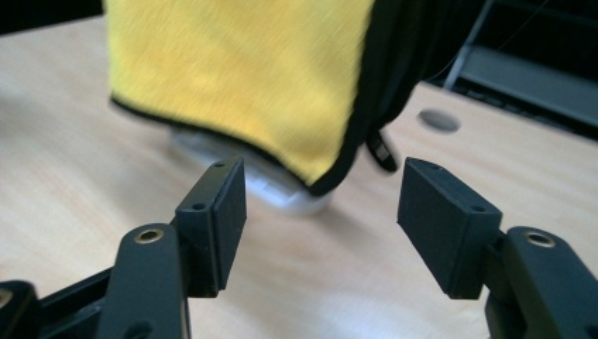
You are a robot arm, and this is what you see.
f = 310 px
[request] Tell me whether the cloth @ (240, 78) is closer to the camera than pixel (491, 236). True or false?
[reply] false
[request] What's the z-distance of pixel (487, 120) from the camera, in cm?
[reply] 38.2 cm from the camera.
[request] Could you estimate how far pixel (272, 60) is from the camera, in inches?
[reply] Approximately 7.2 in.
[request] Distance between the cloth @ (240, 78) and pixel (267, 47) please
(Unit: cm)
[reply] Close to 2.7 cm.
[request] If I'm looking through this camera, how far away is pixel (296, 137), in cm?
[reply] Around 19.0 cm.
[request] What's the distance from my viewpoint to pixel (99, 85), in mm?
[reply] Pixel (99, 85) sits about 351 mm away.
